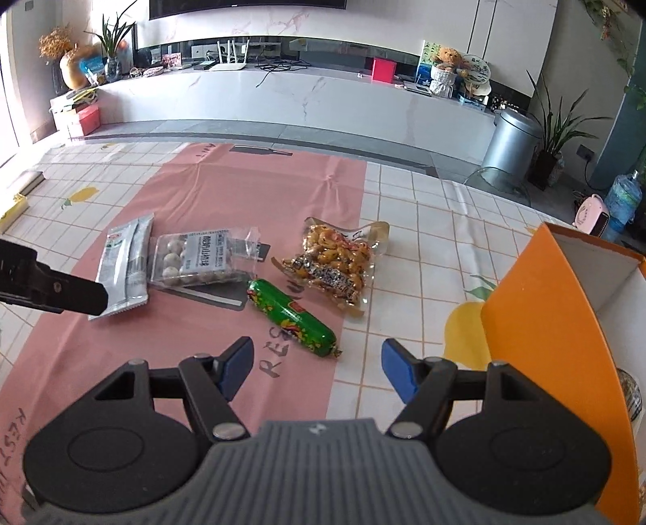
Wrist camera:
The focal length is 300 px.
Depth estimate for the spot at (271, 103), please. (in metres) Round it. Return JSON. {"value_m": 1.42}
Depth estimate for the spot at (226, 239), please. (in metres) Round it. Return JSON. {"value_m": 0.28}
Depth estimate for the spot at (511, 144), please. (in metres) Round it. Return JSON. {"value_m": 1.15}
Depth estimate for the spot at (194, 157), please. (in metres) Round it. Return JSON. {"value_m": 0.41}
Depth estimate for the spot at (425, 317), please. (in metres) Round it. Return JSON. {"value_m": 0.26}
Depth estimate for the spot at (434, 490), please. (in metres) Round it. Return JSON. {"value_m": 0.04}
